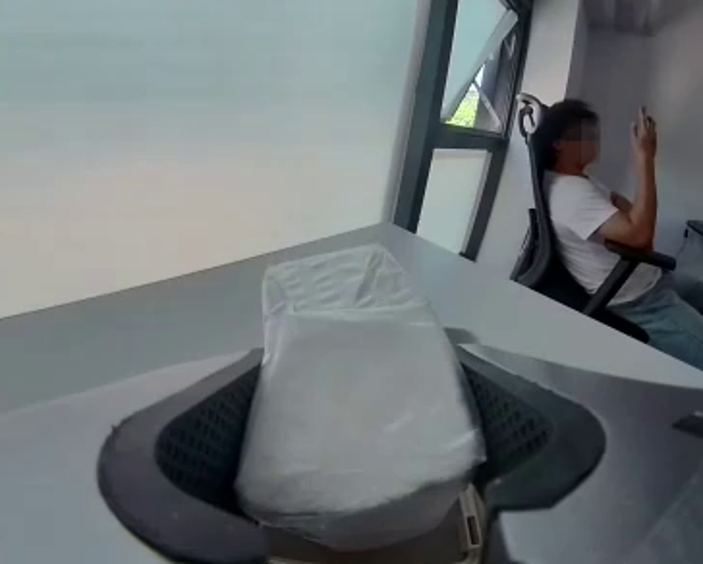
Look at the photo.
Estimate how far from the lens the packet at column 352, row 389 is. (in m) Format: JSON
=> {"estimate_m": 0.089}
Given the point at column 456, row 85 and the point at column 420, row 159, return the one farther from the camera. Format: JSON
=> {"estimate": "point at column 456, row 85"}
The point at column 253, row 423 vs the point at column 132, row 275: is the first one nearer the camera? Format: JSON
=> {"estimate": true}
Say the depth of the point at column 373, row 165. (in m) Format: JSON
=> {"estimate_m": 0.874}
